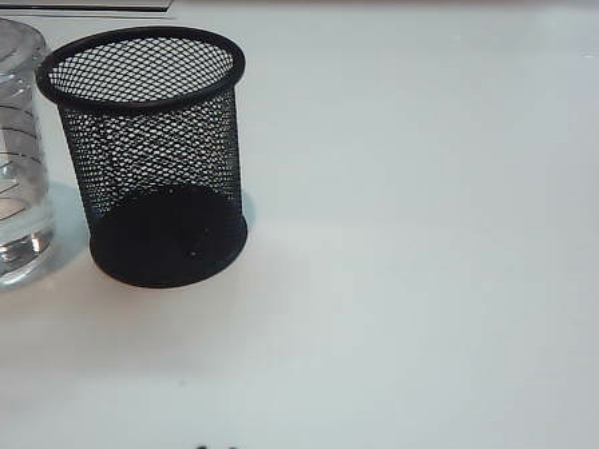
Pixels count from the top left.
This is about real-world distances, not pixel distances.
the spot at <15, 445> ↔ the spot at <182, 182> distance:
5 in
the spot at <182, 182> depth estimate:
11 in
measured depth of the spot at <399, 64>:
20 in
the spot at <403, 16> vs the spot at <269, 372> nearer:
the spot at <269, 372>
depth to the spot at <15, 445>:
9 in
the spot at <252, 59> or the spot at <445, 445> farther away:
the spot at <252, 59>
